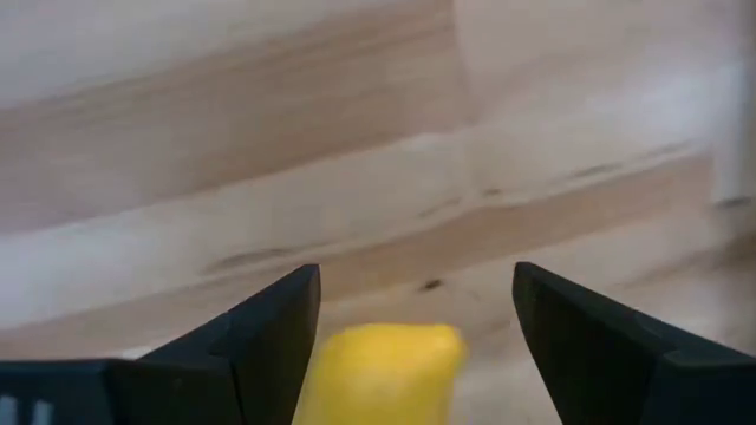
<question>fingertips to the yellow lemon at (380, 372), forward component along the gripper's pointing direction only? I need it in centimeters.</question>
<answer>0.7 centimeters.</answer>
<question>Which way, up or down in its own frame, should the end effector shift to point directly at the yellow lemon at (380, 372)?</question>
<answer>Down.</answer>
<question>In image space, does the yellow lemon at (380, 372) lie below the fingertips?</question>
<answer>Yes.</answer>
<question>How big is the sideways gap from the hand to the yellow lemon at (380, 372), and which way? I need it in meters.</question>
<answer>Left 0.012 meters.</answer>
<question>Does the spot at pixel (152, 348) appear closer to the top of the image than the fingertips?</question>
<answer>No.</answer>
